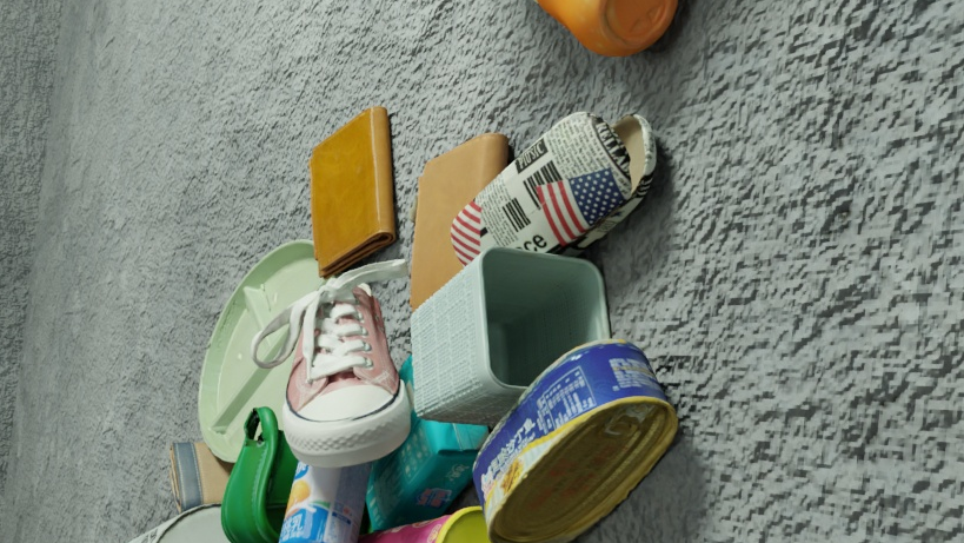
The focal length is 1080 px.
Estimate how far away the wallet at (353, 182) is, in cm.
98.4
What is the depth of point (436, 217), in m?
0.798
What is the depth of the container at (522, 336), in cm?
69.4
